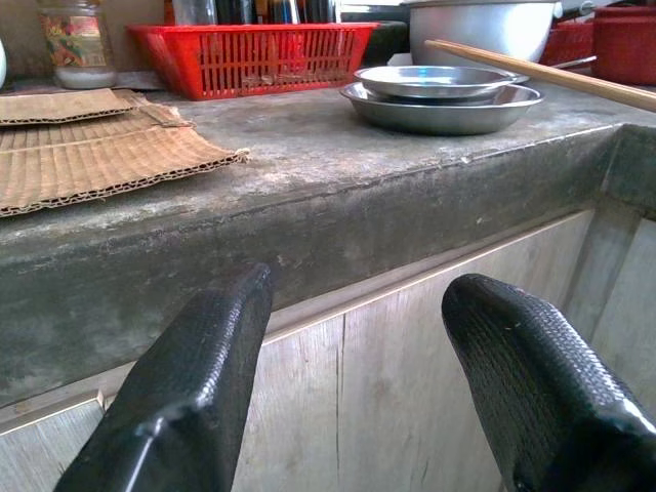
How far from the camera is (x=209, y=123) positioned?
41.1 cm

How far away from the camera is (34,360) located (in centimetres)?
19.8

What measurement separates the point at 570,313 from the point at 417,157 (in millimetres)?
366

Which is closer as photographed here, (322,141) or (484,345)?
(484,345)

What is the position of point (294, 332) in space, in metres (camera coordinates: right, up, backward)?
(-0.024, -0.059, -0.280)

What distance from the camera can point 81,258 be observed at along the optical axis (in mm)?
190

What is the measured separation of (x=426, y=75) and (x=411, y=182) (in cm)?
21.8

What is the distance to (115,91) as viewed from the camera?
0.55 metres

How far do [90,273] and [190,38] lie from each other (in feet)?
1.23

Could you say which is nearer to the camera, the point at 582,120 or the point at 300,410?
the point at 300,410

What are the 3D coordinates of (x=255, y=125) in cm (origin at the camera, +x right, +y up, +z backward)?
(-7.2, 11.5, -40.2)

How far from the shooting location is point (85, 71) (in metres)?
0.55

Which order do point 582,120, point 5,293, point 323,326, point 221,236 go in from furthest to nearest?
point 582,120, point 323,326, point 221,236, point 5,293

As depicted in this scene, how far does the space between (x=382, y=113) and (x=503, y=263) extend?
18.1 cm

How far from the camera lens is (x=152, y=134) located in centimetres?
33.6

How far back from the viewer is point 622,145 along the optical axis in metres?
0.41

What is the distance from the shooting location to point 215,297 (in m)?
0.08

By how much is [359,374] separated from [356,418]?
0.05m

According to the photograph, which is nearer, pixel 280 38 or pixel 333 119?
pixel 333 119

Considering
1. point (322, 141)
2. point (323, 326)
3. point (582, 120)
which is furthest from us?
point (582, 120)

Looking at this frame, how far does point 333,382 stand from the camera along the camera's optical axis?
1.076ft

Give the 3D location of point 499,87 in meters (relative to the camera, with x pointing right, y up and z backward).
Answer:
(0.145, 0.134, -0.353)

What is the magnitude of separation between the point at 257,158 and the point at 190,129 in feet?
0.29
